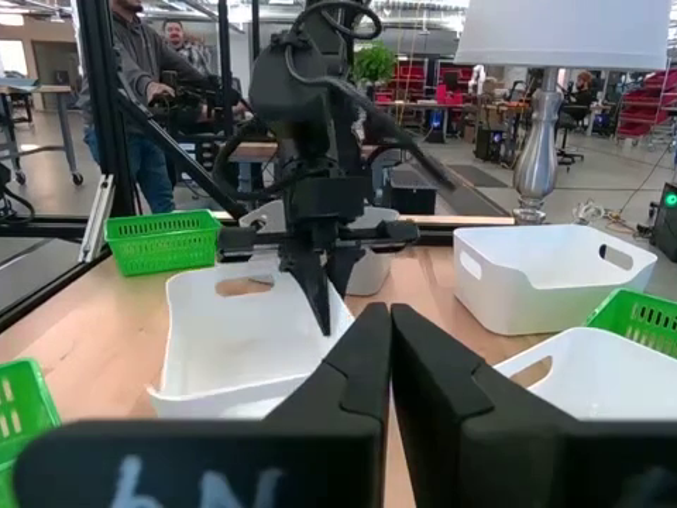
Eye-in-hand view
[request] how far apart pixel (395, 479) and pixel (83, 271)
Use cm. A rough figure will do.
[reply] 54 centimetres
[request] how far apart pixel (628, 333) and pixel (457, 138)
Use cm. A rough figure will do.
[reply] 453 centimetres
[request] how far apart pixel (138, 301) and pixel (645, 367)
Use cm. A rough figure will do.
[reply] 53 centimetres
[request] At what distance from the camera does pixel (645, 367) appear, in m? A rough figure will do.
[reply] 0.31 metres
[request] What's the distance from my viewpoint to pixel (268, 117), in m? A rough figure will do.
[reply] 0.37 metres
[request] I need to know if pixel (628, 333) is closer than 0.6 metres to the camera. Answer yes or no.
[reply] yes
